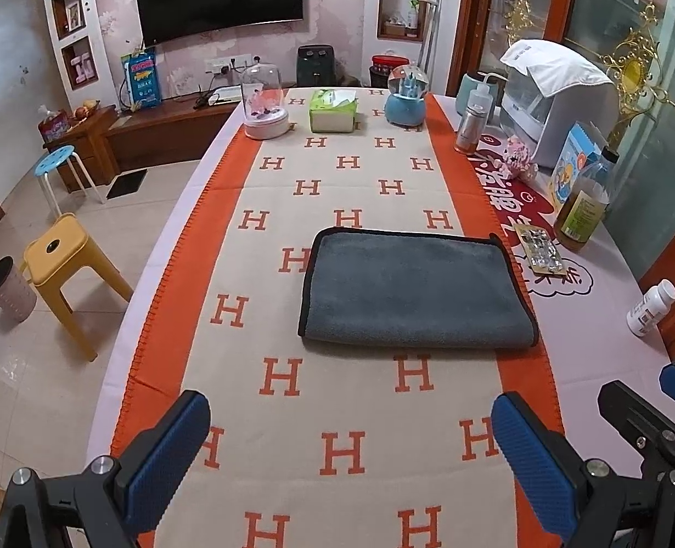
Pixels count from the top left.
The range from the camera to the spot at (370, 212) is 54 cm.
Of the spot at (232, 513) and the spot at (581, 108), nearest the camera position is the spot at (232, 513).
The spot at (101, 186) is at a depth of 195 cm.
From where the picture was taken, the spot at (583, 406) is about 32 cm away.
